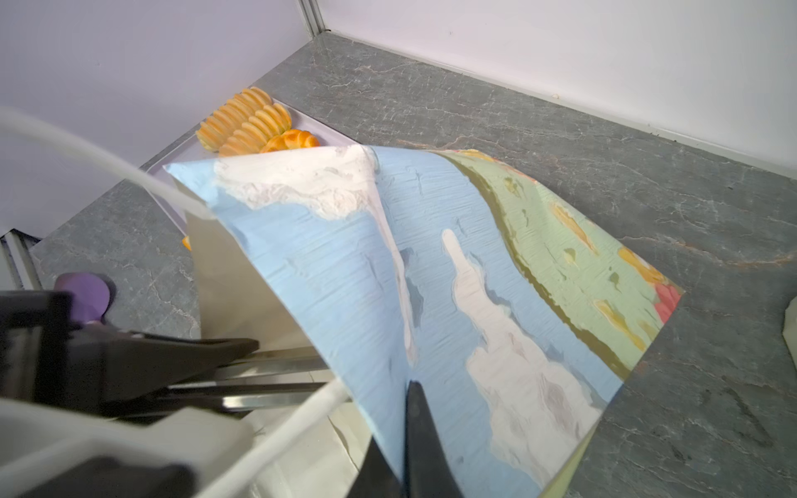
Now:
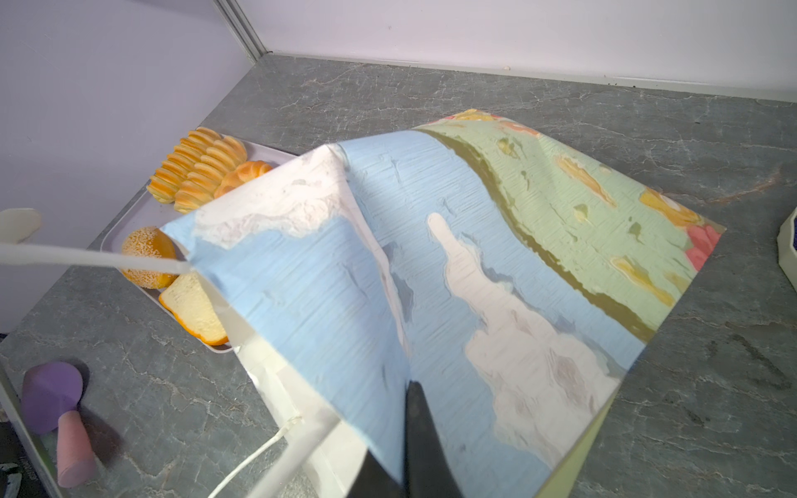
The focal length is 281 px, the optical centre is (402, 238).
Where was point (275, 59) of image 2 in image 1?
[332, 38]
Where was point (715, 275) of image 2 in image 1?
[721, 331]
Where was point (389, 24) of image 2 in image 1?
[452, 30]
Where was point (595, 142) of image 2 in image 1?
[629, 184]
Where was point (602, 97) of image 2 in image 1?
[643, 144]
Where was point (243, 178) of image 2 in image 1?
[288, 144]
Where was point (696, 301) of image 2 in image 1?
[698, 351]
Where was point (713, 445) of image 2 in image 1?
[690, 481]
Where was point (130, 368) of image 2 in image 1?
[155, 294]
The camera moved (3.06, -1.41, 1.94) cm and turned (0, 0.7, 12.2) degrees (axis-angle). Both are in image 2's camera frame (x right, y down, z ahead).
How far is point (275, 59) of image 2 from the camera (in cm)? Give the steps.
In image 1: (332, 38)
Lens distortion: small, but non-square pixels can throw off triangulation
Estimated depth: about 65.2 cm
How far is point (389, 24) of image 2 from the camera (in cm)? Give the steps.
In image 1: (452, 30)
Lens distortion: small, but non-square pixels can throw off triangulation
Estimated depth: about 49.8 cm
